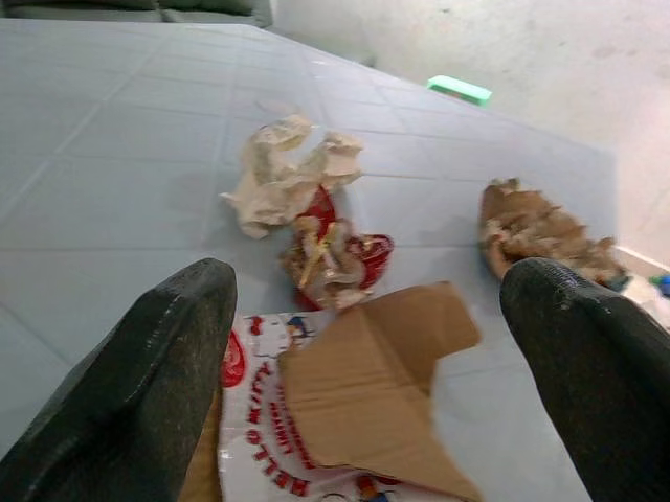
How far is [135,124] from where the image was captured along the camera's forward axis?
0.366 m

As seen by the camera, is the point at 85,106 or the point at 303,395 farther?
the point at 85,106

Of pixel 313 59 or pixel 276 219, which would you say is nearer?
pixel 276 219

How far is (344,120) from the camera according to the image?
50.2 cm

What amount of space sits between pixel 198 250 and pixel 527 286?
0.193 m

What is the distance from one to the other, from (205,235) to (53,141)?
0.519ft

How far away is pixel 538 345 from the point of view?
86 mm

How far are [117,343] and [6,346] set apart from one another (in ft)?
0.474

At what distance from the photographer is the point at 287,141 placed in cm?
30.6

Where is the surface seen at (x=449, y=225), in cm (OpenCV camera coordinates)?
(9.3, -1.7, 34.3)

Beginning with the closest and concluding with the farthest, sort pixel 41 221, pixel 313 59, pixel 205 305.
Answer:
pixel 205 305, pixel 41 221, pixel 313 59

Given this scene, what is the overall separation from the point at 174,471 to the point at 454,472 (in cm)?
12.4

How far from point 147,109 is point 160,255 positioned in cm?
23.1

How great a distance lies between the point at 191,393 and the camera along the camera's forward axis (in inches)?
2.87

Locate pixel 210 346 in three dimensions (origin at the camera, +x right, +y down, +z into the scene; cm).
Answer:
(-2.4, 2.0, 8.2)

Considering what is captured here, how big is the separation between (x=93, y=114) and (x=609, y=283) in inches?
16.78

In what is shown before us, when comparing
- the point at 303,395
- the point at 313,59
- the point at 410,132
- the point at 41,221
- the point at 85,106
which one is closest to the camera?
the point at 303,395

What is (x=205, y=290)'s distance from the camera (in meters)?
0.081

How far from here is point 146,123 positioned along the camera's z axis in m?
0.372

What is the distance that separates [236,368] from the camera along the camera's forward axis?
17.2cm

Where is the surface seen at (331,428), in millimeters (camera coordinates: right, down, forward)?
(-1, 70, 161)

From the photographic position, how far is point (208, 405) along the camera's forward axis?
83 mm

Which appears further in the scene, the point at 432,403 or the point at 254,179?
the point at 254,179
